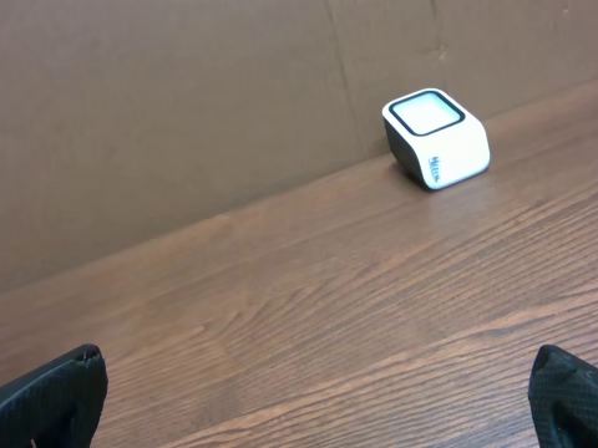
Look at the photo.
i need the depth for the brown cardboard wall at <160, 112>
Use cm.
55.9cm
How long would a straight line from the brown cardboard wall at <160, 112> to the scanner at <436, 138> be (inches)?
14.4in
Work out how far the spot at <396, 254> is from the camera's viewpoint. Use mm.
403mm
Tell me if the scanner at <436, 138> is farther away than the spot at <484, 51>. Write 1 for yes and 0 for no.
0
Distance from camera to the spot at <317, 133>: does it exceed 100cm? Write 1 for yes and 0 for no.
0
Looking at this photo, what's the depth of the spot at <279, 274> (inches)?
17.3in
